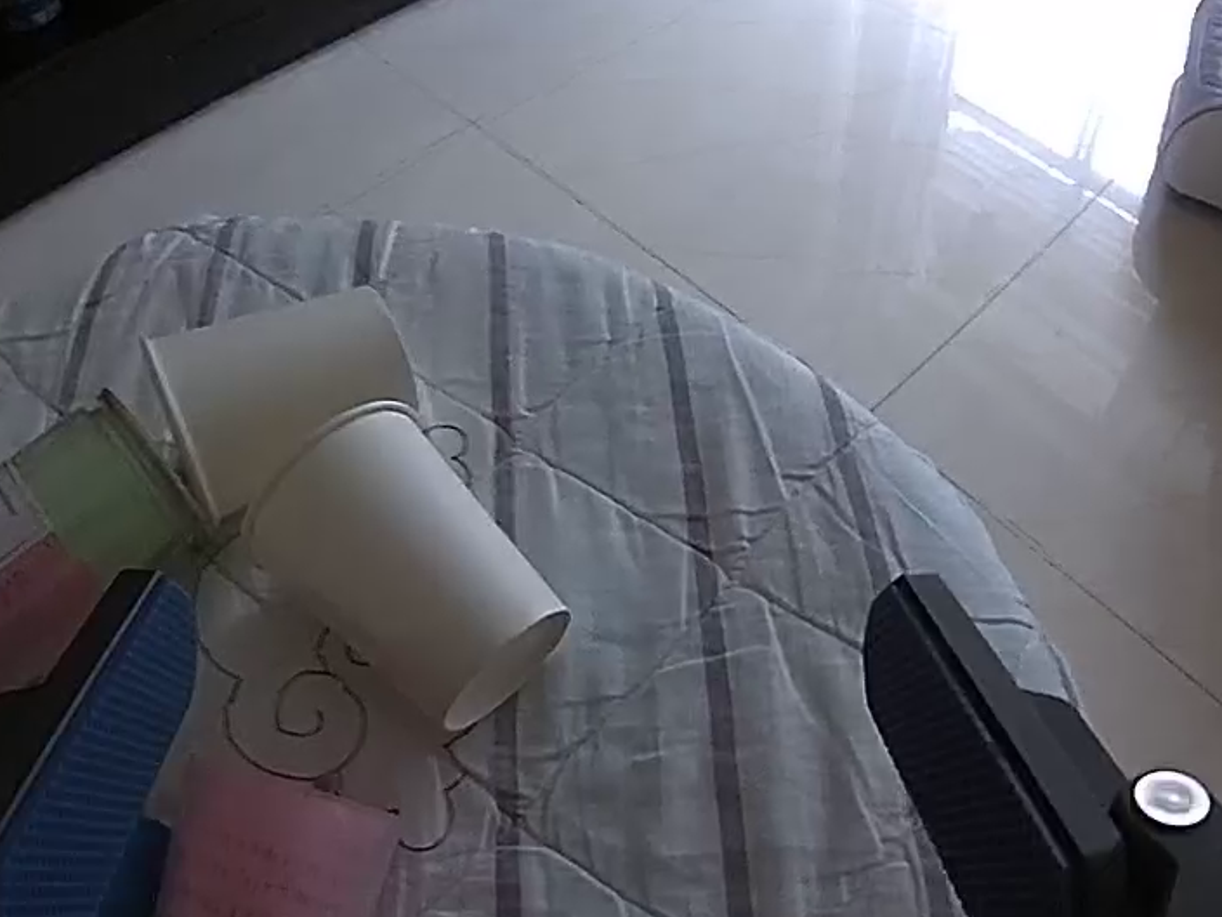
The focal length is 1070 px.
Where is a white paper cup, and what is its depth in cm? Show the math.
Location: (365, 530)
Endpoints: (301, 452), (526, 678)
Size in the image = sqrt((526 - 301)^2 + (678 - 452)^2) = 319 px
Actual size: about 10.4 cm
Depth = focal length * actual size / size in the image = 1070 * 10.4 / 319 = 34.9 cm
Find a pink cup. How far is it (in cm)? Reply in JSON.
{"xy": [278, 867], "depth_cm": 25.5}
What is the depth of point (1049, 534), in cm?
114.6
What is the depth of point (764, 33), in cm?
186.8
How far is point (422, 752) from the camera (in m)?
0.33
